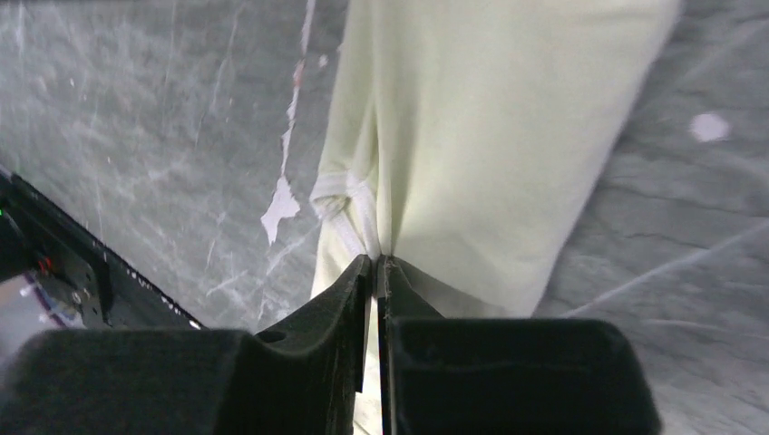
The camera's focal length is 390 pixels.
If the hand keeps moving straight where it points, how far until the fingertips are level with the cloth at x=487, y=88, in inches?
Around 0.5 in
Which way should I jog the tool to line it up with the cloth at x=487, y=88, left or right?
Right
